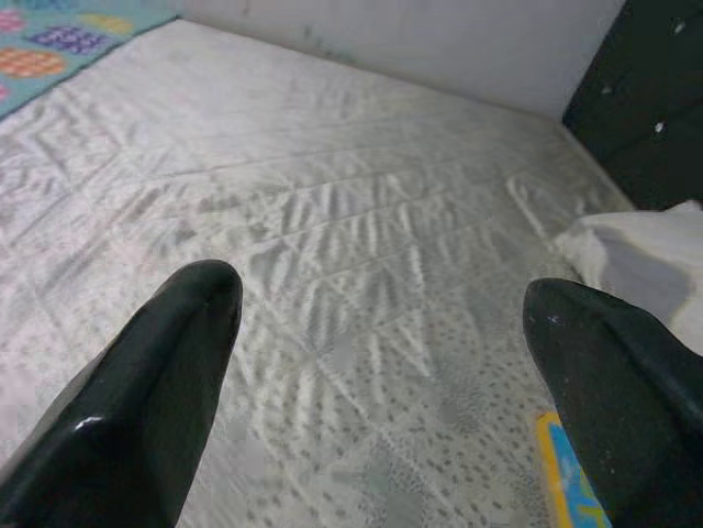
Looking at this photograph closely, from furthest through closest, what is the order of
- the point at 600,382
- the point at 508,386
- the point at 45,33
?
1. the point at 45,33
2. the point at 508,386
3. the point at 600,382

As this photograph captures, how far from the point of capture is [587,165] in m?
1.18

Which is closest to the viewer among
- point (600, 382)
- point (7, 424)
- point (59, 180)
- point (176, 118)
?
point (600, 382)

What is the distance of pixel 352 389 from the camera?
1.524 feet

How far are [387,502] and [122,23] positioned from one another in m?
1.23

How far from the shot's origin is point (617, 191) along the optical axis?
108.2 cm

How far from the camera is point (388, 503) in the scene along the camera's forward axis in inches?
15.22

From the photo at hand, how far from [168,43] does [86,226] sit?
752 millimetres

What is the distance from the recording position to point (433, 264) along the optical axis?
673 millimetres

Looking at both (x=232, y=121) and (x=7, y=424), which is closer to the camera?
(x=7, y=424)

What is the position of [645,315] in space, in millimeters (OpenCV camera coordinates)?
(48, 9, 75)

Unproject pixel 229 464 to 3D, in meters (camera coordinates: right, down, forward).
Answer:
(-0.109, 0.172, 0.377)

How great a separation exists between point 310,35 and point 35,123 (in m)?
0.84

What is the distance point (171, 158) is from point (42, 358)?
39.5cm

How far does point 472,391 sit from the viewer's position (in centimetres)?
50.6

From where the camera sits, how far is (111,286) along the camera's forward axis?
487mm

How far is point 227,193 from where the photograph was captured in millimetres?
676

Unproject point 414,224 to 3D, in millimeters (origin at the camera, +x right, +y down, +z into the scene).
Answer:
(94, -61, 744)

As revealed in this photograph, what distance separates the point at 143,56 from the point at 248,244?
0.69m

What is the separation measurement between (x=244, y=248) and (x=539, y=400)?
409 mm

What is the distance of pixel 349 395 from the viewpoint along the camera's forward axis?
45.9 cm

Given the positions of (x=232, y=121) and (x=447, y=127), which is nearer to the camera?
(x=232, y=121)
